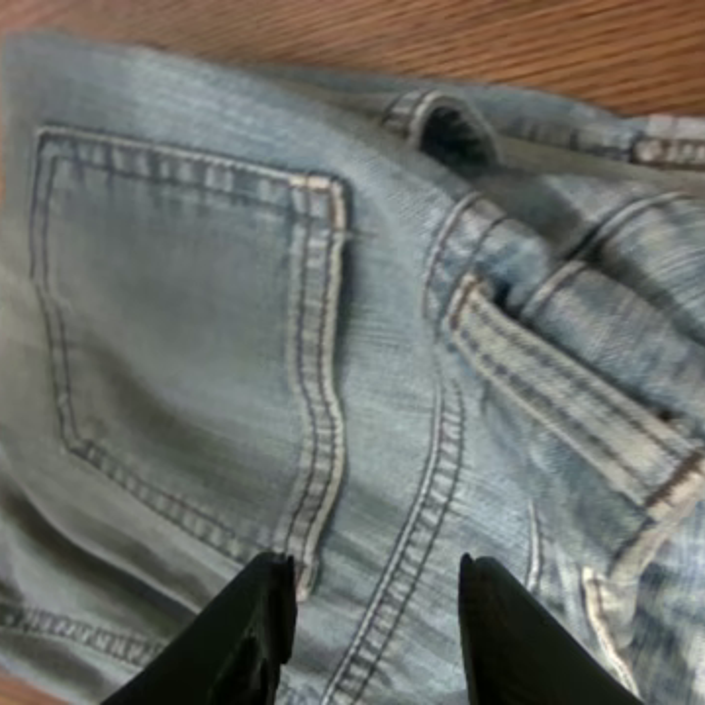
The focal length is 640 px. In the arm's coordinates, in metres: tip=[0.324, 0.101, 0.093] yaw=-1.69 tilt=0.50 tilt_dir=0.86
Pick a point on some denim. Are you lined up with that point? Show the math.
Denim: at (414, 322)
Where the gripper would land: (522, 416)
Gap right in the image ≈ -0.028 m
Gap up in the image ≈ 0.028 m
Image right, in the arm's axes = (cos(yaw), sin(yaw)) = (cos(-1.69), sin(-1.69)) = (-0.119, -0.993)
Image up, in the arm's axes = (-sin(yaw), cos(yaw)) = (0.993, -0.119)
Move = gap right * image right + gap up * image up = -0.028 * (-0.119, -0.993) + 0.028 * (0.993, -0.119) = (0.031, 0.024) m
Target = tip + move = (0.324, 0.101) + (0.031, 0.024) = (0.355, 0.125) m
Distance to move = sqrt(0.031^2 + 0.024^2) = 0.039 m
Lined up (within 0.02 m)? 0.039 >= 0.02, so no
